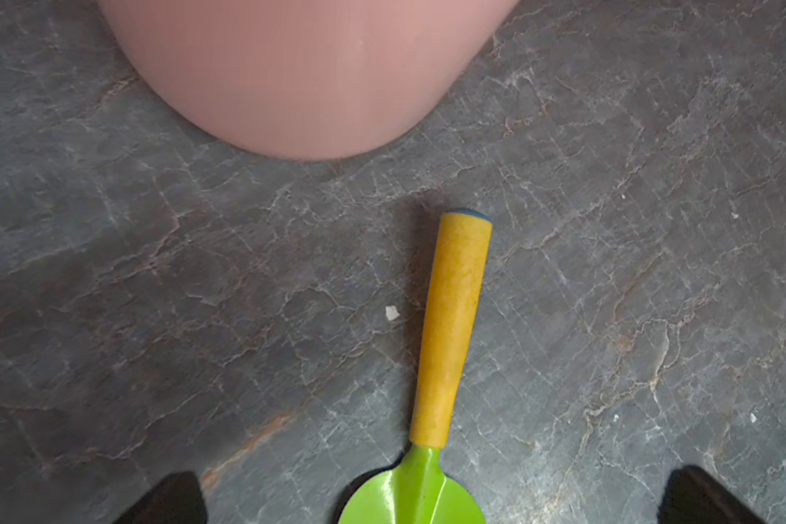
In which vertical direction within the image would the gripper move away from the bucket seen at column 286, row 16?

down

Horizontally, is the bucket seen at column 286, row 16 on the left of the gripper?

Yes

